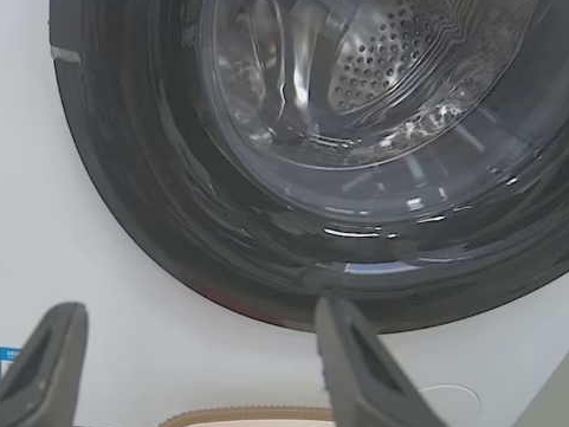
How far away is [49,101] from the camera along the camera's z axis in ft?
1.29

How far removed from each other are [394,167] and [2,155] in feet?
1.05

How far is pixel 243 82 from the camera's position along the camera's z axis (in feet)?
1.47

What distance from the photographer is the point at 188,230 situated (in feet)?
1.49

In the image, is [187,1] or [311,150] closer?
[187,1]

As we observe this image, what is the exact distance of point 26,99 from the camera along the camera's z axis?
0.39m

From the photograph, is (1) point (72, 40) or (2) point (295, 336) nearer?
(1) point (72, 40)

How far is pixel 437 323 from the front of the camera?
537 millimetres

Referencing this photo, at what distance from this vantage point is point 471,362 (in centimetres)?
62.7

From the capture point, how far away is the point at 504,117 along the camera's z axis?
49.9cm

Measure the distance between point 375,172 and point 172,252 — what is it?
0.19 metres

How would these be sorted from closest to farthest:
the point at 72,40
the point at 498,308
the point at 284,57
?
1. the point at 72,40
2. the point at 284,57
3. the point at 498,308

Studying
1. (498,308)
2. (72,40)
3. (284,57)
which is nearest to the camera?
(72,40)

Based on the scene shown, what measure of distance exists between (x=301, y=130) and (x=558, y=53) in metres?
0.20

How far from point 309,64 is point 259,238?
144 millimetres

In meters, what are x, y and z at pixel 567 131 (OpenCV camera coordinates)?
(0.214, -0.062, 0.475)

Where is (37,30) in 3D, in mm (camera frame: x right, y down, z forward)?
(-162, -121, 365)

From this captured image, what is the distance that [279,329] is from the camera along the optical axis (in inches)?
21.96

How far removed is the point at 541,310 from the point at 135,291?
0.39 m

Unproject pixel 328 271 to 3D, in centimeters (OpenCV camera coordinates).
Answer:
(3.5, 5.0, 50.3)

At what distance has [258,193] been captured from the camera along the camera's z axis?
1.560 feet

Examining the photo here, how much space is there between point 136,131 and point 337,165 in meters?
0.18
